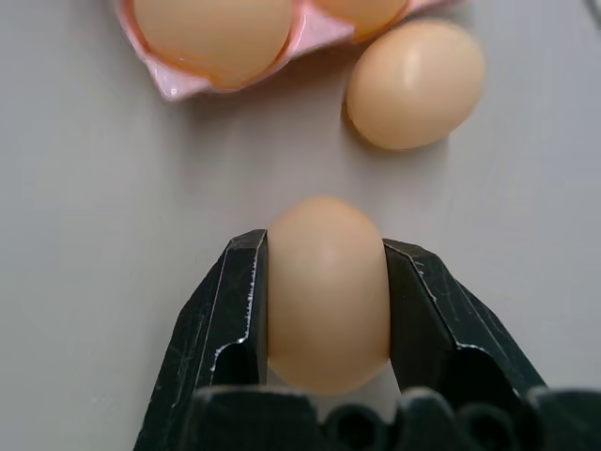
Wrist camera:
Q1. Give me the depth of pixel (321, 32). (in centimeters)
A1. 10.8 centimeters

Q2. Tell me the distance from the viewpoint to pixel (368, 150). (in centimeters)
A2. 13.1 centimeters

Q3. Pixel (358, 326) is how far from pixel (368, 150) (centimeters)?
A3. 7.1 centimeters

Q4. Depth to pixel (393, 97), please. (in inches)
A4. 4.3 inches

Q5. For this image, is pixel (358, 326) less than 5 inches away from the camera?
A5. Yes

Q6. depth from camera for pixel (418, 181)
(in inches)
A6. 5.2 inches

